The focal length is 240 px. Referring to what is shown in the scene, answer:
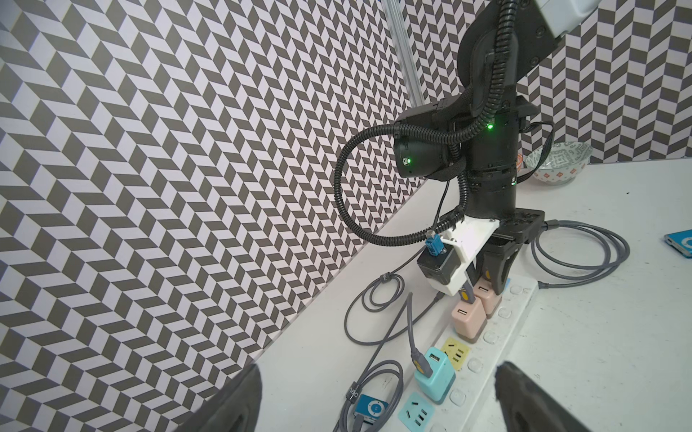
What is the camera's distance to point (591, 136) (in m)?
0.558

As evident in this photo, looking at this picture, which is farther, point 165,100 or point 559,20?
point 165,100

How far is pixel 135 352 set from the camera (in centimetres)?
39.9

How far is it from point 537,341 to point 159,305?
587 millimetres

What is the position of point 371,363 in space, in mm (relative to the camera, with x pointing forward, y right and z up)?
(393, 5, -199)

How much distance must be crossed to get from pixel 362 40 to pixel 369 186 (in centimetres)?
34.4

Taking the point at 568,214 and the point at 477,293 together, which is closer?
the point at 477,293

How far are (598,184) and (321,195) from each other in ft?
1.907

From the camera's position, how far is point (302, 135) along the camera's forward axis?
546mm

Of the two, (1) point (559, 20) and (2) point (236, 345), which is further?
(2) point (236, 345)

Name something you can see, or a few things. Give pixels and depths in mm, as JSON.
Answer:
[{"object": "white power strip", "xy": [497, 329], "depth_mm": 335}, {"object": "teal charger", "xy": [434, 378], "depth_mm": 286}]

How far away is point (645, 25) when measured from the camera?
1.400 feet

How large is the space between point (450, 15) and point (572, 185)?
0.470 metres

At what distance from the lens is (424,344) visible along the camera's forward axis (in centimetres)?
38.2

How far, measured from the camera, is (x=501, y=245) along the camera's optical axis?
284 millimetres

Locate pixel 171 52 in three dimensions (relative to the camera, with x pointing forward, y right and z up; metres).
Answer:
(0.384, -0.310, 0.267)

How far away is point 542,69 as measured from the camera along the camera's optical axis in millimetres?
545

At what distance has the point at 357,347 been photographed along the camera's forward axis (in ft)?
1.409
